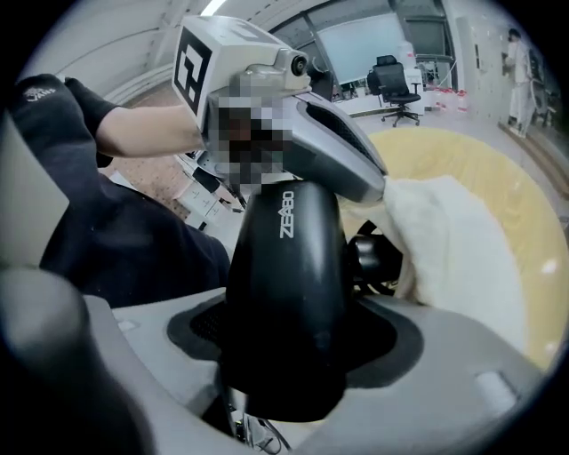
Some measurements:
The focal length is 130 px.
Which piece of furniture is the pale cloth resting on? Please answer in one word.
Table
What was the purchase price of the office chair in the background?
The purchase price of the office chair cannot be determined from the photo.
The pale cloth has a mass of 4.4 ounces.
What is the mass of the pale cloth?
The mass of the pale cloth is 4.4 ounces.
What's the 3D distance the surface at (317, 259) to the spot at (285, 266)?
Around 2.5 cm
At what distance from the camera does the spot at (285, 266) appear?
Around 10.1 cm
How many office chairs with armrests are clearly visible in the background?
One office chair is clearly visible in the background.
